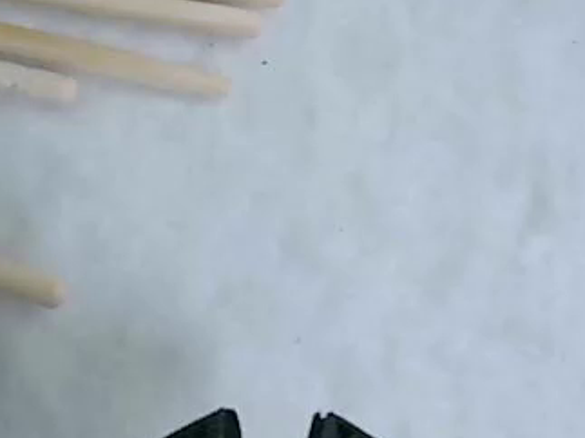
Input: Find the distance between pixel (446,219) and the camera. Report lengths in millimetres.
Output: 238
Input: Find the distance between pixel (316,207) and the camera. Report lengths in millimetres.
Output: 224
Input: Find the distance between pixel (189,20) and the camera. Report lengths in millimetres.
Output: 219
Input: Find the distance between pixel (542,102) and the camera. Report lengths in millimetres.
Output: 259
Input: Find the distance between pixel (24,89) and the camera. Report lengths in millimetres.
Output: 199
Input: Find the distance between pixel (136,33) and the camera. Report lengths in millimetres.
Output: 217
